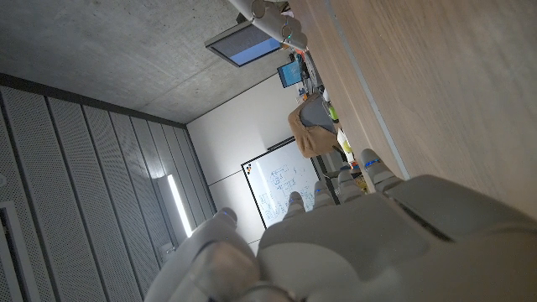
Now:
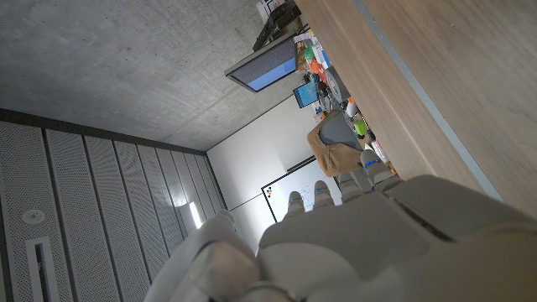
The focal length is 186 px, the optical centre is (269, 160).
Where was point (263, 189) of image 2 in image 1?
[243, 165]
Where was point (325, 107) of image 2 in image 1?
[308, 89]
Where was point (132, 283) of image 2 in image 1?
[107, 250]
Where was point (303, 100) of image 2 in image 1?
[287, 79]
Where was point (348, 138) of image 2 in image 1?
[326, 122]
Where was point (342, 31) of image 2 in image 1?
[315, 20]
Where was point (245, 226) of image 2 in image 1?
[225, 203]
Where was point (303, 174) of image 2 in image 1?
[283, 154]
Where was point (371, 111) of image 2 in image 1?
[337, 100]
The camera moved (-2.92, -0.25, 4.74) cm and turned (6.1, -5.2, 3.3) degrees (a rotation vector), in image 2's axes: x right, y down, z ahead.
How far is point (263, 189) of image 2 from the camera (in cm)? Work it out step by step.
In image 1: (243, 165)
Lens distortion: small
Without the rotation = (243, 165) rotated by (-6.1, 5.2, -3.3) degrees = (261, 186)
Disparity in y = 186 - 189 = -3 px, too small to triangulate
Depth by eye ≈ 214.8 cm
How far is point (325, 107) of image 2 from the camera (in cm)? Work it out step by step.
In image 1: (308, 89)
Lens distortion: small, but non-square pixels can throw off triangulation
Depth by eye ≈ 187.6 cm
